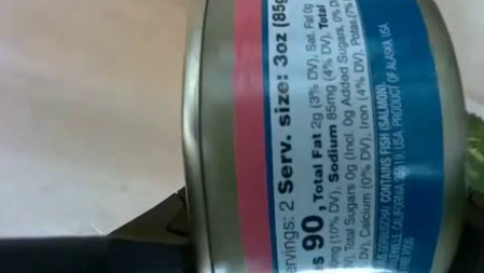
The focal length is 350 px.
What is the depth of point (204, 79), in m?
0.06
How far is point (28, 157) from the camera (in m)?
0.12
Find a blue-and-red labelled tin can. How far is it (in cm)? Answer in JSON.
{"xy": [326, 113], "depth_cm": 6.1}
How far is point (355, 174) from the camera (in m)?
0.06
